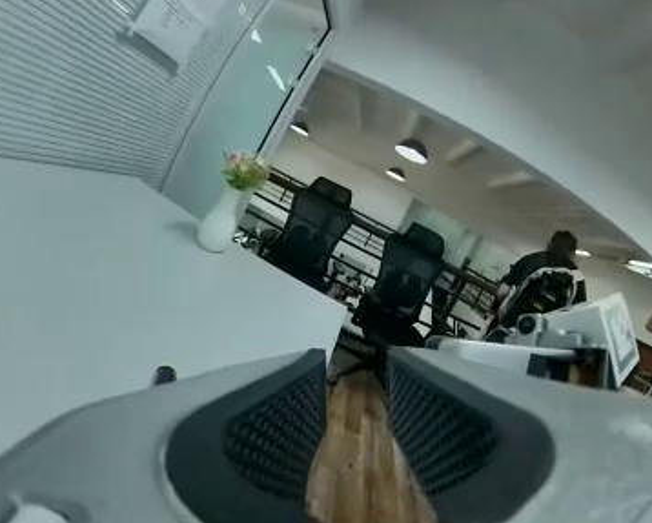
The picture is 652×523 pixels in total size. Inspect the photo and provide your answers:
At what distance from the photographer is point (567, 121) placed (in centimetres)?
193.7

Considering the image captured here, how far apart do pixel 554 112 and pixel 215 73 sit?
305.1cm

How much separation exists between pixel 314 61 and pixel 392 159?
2.186 meters

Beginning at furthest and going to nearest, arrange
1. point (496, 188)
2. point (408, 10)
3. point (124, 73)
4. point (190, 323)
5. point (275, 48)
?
point (496, 188) > point (408, 10) > point (275, 48) > point (124, 73) > point (190, 323)

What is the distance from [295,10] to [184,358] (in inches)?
83.88

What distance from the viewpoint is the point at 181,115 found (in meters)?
1.173

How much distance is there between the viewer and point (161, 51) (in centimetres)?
83.4

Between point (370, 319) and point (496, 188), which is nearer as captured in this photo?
point (370, 319)

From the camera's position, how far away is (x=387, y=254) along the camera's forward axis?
199.6 cm

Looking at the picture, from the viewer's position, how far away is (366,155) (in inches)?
156.46

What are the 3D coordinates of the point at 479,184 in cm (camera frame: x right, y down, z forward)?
(237.2, -114.3, 370.9)

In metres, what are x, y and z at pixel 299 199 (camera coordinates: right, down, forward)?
(-0.225, -0.508, 2.240)

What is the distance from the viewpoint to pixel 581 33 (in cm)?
152.1

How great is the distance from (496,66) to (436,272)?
215.1cm

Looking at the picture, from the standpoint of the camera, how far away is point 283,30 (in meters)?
1.481

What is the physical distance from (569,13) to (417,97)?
1.994 meters

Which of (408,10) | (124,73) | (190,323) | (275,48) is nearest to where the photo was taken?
(190,323)

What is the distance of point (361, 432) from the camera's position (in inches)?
61.85

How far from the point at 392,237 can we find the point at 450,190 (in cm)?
248.9

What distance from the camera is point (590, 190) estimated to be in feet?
6.682

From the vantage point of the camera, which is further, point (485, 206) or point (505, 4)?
point (485, 206)

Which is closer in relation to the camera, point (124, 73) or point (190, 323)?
point (190, 323)

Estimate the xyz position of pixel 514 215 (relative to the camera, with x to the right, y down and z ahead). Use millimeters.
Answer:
(3004, -656, 3731)
